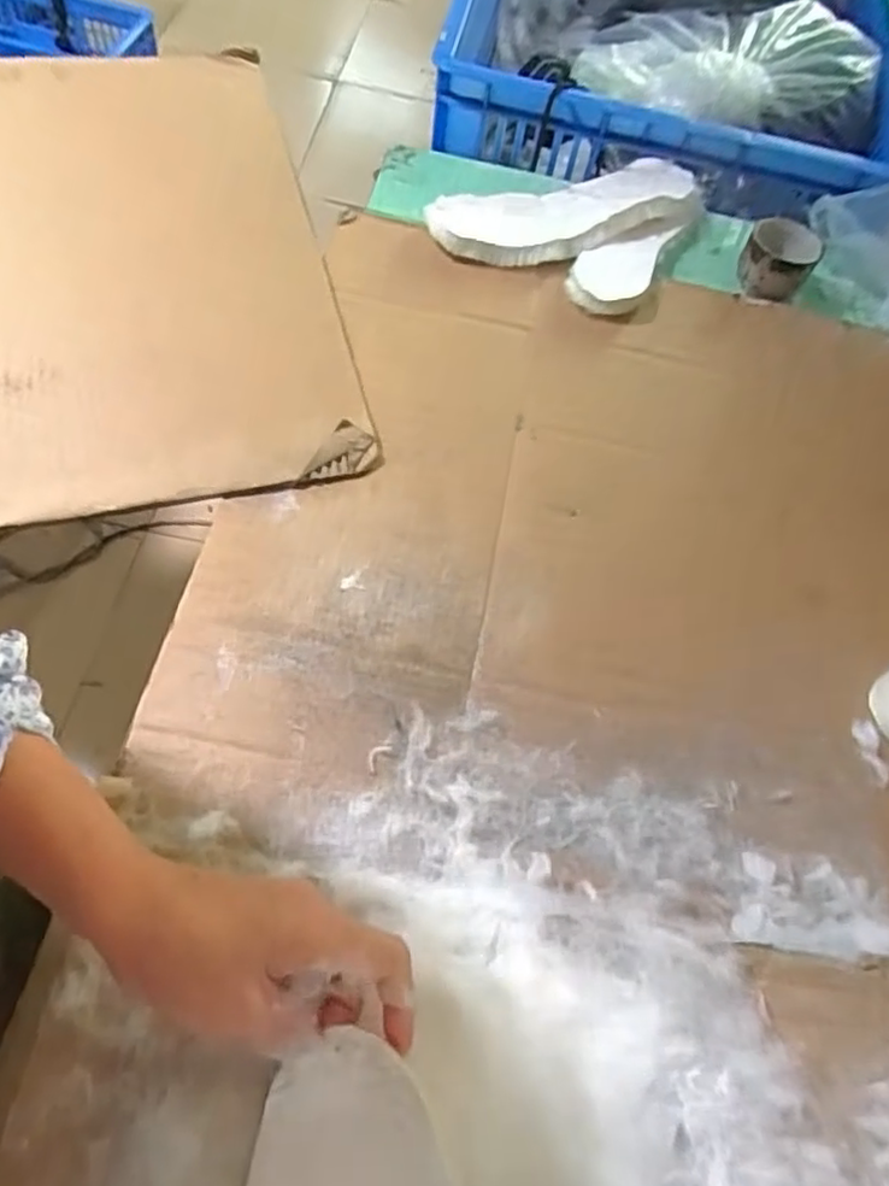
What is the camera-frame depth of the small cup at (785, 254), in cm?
68.3
